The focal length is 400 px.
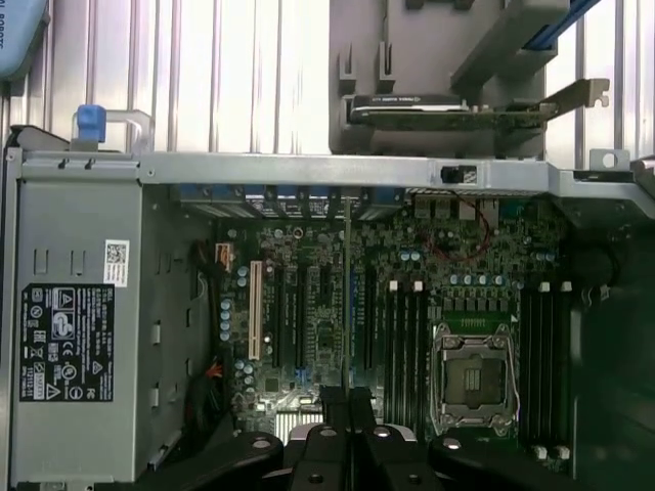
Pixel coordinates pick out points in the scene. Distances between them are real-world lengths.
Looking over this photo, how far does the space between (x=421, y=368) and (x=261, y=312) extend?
153 millimetres

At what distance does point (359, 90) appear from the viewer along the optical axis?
0.380 meters

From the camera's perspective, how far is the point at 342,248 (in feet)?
1.203

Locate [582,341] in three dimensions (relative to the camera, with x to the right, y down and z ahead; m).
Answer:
(0.229, 0.081, 0.356)

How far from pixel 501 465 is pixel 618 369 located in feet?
0.963

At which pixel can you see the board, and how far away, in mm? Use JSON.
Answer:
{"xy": [306, 308], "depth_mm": 364}

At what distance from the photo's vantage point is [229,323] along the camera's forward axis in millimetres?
360

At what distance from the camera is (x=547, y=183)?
220 mm

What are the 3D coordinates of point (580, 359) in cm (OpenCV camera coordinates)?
(22.8, 9.8, 35.8)

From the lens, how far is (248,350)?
1.180 ft

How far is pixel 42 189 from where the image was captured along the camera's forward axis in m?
0.216

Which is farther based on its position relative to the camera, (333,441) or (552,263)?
(552,263)

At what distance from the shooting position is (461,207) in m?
0.341

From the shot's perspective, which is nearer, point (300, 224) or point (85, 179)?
point (85, 179)

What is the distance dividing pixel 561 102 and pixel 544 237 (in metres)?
0.125

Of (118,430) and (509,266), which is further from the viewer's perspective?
(509,266)

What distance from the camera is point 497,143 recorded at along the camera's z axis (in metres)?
0.388

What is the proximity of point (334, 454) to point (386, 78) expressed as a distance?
337 mm
